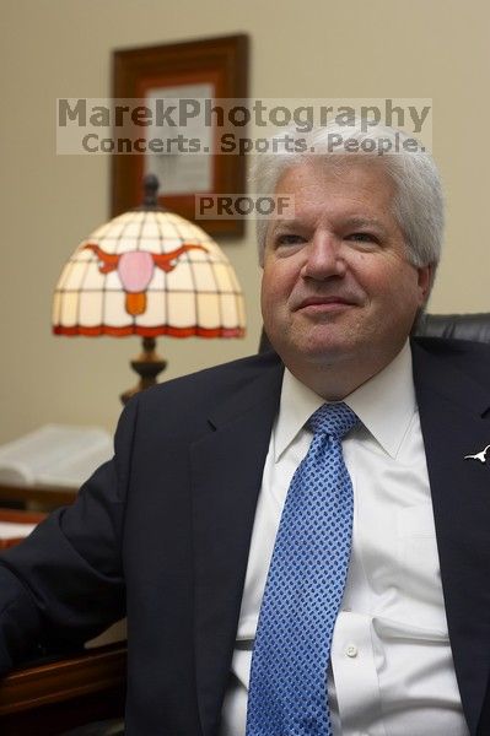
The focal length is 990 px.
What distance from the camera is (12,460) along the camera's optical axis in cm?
314

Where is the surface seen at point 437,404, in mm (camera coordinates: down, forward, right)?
(59, 1617, 316)

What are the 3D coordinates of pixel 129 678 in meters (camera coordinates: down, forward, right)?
(0.50, 1.58, -0.19)

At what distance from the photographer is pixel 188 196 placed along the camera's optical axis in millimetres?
3373

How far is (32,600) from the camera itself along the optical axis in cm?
157

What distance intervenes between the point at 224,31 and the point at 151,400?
1.95 m

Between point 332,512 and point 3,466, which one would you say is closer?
point 332,512

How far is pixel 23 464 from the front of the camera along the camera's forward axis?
312 centimetres

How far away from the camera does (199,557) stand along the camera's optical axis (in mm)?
1562

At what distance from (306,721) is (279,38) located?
7.81 feet

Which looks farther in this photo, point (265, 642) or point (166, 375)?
point (166, 375)

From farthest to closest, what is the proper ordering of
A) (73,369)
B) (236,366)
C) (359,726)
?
1. (73,369)
2. (236,366)
3. (359,726)

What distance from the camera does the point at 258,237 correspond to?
1710mm

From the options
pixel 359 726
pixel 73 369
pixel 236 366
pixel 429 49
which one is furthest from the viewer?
pixel 73 369

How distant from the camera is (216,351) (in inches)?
131

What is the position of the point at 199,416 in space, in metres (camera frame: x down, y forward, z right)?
(0.08, 1.71, -0.08)

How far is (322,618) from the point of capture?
4.79 feet

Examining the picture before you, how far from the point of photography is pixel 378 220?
1.56 m

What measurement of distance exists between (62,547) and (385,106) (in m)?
1.89

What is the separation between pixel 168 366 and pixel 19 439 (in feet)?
2.10

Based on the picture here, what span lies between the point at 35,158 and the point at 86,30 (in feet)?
1.67

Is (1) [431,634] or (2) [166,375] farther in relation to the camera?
(2) [166,375]

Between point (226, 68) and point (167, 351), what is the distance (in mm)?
976
